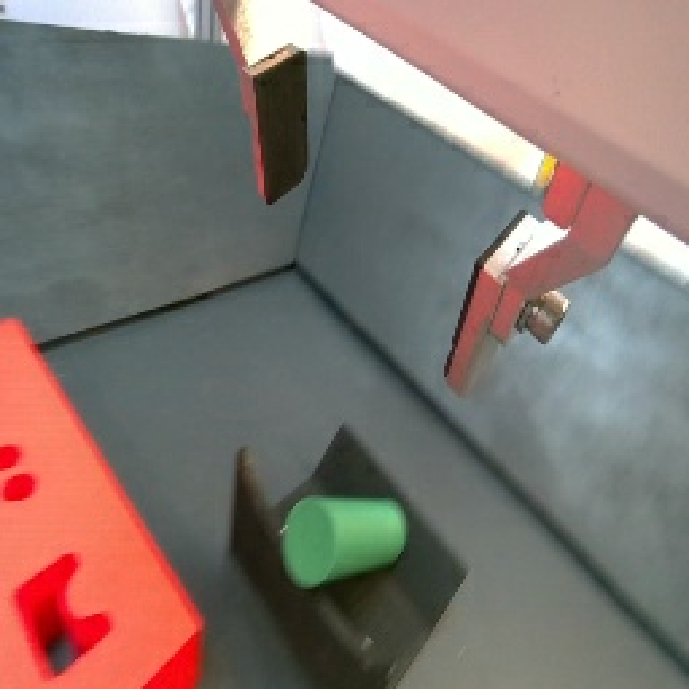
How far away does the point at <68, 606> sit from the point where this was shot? about 7.8 in
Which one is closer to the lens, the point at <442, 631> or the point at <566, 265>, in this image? the point at <566, 265>
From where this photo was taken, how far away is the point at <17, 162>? about 13.7 in
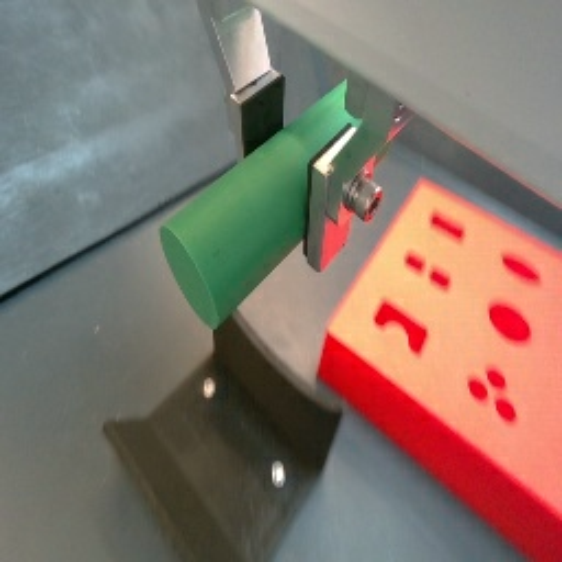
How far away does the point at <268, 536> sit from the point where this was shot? about 9.0 in
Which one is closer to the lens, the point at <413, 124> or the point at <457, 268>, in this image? the point at <457, 268>
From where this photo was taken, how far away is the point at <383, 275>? about 12.3 in
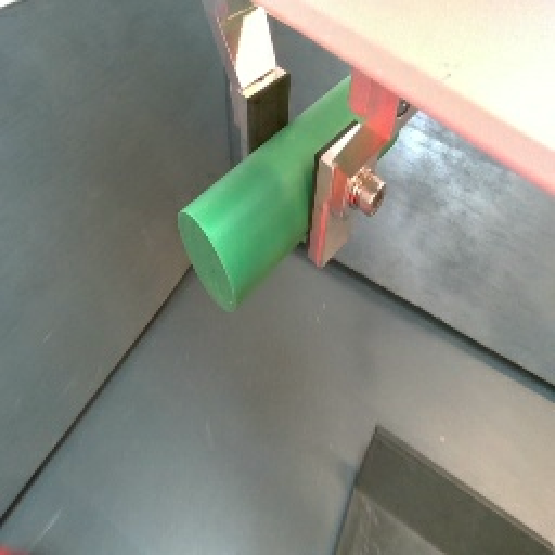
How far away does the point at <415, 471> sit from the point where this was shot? about 9.3 in
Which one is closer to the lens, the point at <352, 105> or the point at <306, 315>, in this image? the point at <352, 105>
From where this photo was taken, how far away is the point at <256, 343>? about 12.4 in
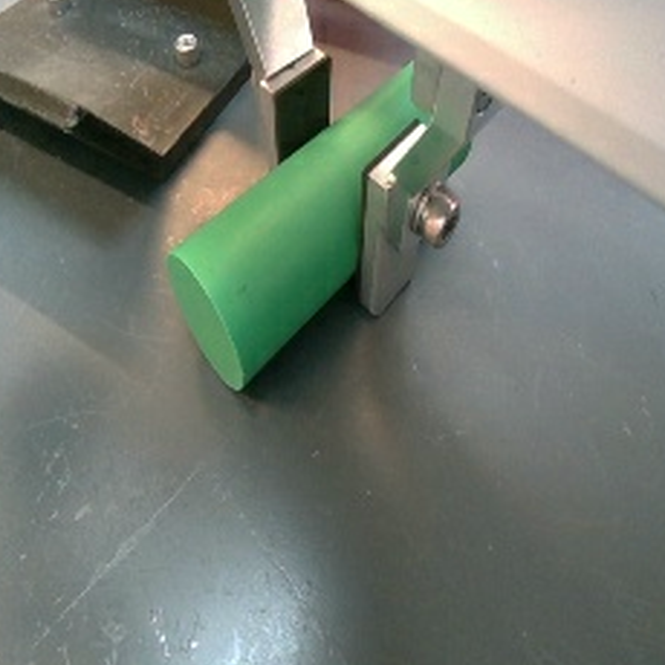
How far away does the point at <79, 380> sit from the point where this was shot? about 5.0 in
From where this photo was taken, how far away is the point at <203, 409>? about 4.8 in
